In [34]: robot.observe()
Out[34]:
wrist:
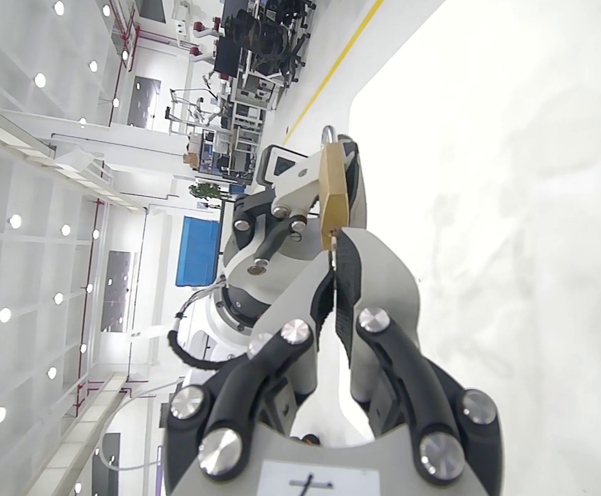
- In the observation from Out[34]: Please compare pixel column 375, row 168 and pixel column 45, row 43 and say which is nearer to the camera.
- Pixel column 375, row 168
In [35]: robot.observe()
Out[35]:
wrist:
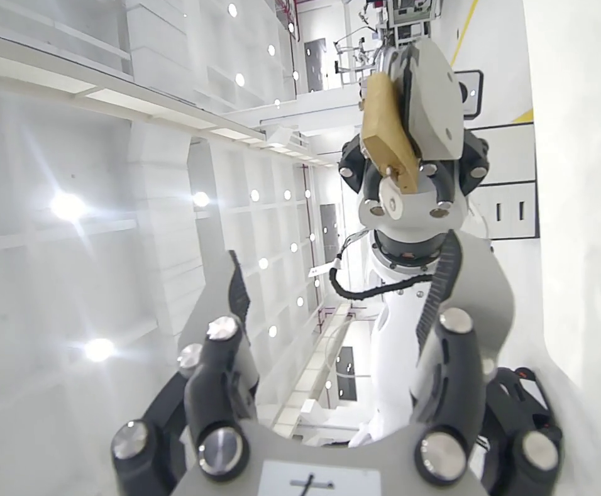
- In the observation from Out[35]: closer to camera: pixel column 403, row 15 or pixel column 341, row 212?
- Pixel column 403, row 15
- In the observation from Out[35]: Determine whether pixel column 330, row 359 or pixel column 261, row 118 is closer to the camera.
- Pixel column 261, row 118
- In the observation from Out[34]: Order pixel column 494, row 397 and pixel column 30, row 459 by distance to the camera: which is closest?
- Pixel column 494, row 397
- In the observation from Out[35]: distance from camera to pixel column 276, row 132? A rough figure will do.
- 19ft
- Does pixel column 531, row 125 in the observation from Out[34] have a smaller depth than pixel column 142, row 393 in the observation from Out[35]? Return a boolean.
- True
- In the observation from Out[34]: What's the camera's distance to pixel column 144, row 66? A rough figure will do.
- 19ft
